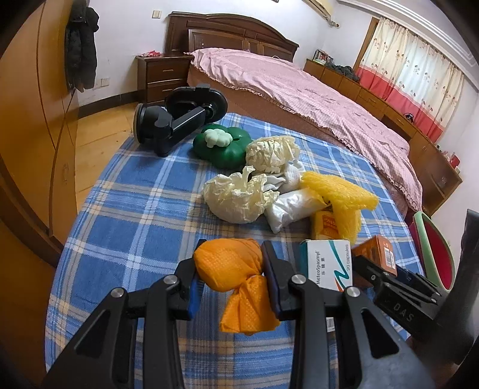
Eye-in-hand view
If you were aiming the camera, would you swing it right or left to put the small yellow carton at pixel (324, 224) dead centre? Right
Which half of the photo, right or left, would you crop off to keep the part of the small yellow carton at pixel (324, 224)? Left
